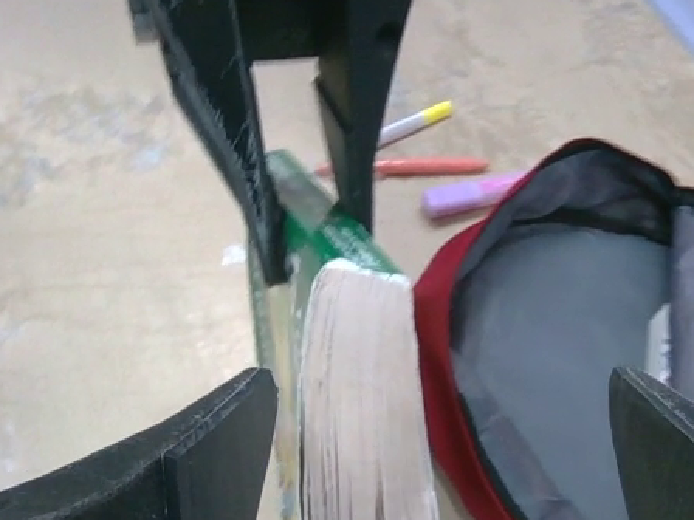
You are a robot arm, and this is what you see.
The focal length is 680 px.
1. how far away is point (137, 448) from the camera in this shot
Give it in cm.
10.1 cm
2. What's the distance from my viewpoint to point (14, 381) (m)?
0.432 m
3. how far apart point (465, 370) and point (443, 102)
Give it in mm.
281 mm
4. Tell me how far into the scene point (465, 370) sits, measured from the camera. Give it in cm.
39.5 cm
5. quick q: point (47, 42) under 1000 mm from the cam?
Yes
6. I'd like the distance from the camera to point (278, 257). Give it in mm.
220 mm
